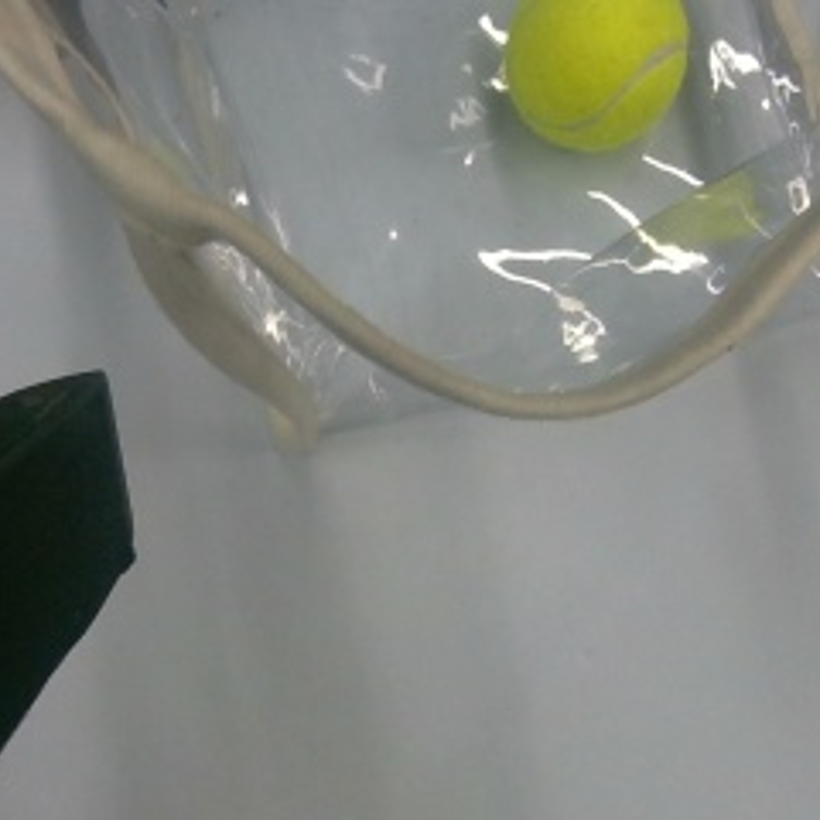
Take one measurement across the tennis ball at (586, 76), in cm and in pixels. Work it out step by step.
Physical size ≈ 6.2 cm
Edge pixels: (507, 76), (681, 76)
Size in pixels = 681 - 507 = 174 px
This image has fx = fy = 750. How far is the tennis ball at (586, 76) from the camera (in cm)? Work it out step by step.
Depth = focal length · physical size / size in pixels = 750 · 6.2 / 174 = 26.7 cm
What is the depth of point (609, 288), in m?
0.303
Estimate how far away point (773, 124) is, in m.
0.308
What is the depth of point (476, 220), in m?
0.309
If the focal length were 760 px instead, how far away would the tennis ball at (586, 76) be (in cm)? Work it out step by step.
Depth = focal length · physical size / size in pixels = 760 · 6.2 / 174 = 27.1 cm
